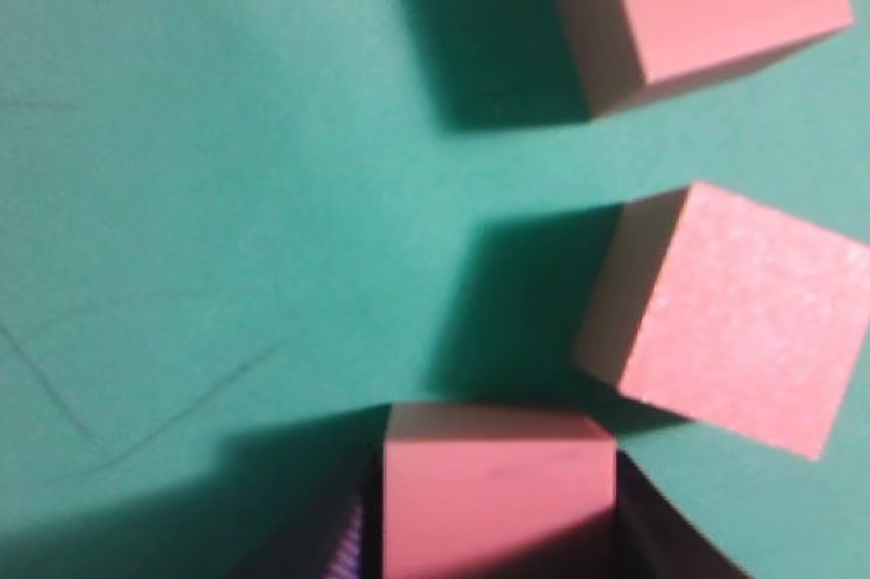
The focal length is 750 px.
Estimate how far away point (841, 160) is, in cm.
13.7
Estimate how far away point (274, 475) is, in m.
0.127
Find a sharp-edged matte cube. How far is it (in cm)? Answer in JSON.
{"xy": [732, 307], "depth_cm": 10.5}
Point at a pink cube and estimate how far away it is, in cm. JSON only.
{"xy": [665, 14], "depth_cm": 10.2}
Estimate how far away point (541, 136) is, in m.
0.130
